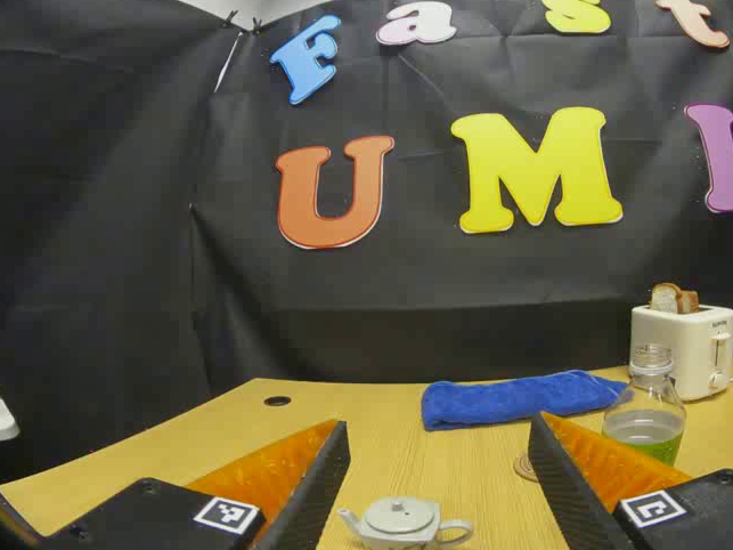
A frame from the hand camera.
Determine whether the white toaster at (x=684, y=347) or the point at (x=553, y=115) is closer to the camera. the white toaster at (x=684, y=347)
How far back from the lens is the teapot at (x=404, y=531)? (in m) 0.189m
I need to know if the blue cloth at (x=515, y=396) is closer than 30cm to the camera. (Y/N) N
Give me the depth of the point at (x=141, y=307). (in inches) 31.0in
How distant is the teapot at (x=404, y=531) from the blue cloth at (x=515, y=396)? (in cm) 39.7cm
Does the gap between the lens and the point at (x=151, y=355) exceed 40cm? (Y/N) Y
